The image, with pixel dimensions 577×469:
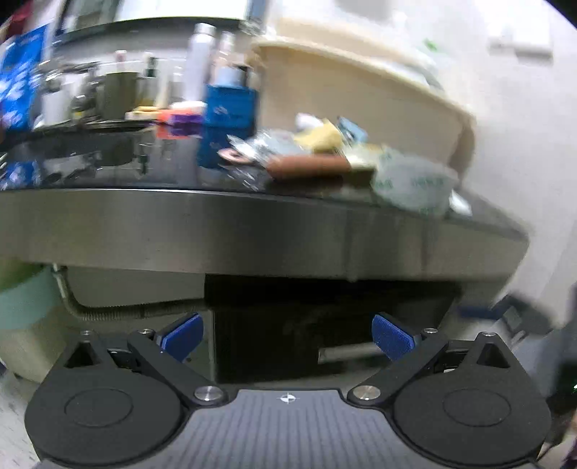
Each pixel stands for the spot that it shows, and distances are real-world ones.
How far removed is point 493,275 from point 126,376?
1.456ft

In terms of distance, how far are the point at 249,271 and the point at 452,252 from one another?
0.734 ft

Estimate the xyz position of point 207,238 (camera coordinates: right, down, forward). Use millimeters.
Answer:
(-61, -10, 194)

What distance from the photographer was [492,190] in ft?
1.28

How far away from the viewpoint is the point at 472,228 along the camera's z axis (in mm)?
253

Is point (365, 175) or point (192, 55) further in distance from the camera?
point (192, 55)

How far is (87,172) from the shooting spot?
0.565ft

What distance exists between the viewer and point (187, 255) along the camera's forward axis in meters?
0.20

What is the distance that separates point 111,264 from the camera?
18.5cm

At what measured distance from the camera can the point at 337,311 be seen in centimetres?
36.9

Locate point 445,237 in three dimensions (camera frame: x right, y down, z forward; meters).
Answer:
(0.165, -0.015, 0.249)

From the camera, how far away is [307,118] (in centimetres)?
33.4

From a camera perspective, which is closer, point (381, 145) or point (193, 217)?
point (193, 217)

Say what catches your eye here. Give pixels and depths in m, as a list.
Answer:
- counter (217, 224): 0.190 m

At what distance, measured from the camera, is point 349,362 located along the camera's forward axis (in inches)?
17.31

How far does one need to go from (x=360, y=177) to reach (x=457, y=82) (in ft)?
1.53

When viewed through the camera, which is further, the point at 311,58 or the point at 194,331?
the point at 311,58

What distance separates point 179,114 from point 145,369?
1.530 ft
